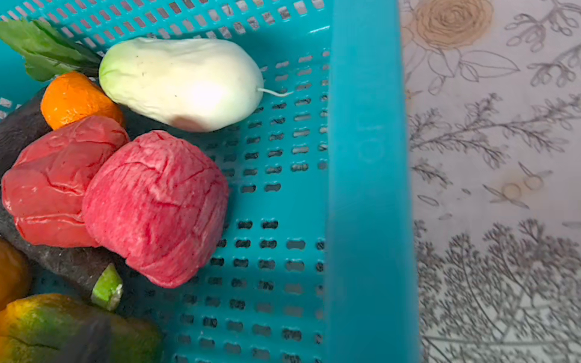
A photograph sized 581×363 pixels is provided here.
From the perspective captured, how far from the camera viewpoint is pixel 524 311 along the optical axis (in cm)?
18.2

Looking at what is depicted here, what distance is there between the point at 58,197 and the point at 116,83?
2.86 inches

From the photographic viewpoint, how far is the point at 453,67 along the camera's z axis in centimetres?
21.9

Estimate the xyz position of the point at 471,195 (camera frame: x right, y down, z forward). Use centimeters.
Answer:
(8.0, 0.4, 19.9)

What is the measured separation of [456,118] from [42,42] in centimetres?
27.2

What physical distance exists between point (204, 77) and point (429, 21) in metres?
0.131

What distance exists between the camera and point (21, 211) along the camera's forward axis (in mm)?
217

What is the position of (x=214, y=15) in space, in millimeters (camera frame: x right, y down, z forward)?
(-47, -95, 232)

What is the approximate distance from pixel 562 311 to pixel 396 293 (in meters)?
0.131

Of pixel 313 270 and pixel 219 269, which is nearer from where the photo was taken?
pixel 313 270

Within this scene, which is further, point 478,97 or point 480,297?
point 478,97

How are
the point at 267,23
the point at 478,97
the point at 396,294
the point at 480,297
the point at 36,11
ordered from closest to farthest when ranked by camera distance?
the point at 396,294
the point at 480,297
the point at 478,97
the point at 267,23
the point at 36,11

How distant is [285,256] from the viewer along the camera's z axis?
0.672 feet

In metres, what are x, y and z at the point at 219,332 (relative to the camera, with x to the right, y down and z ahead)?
(-0.035, 0.066, 0.205)

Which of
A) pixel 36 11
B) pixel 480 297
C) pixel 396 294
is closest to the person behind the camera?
pixel 396 294

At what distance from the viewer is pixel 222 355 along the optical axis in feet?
0.659

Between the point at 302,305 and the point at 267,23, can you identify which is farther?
the point at 267,23

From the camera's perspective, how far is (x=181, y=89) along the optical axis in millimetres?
209

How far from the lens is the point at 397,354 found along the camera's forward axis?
7.6 centimetres

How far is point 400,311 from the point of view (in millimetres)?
78

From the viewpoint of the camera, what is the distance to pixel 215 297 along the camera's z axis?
213 mm
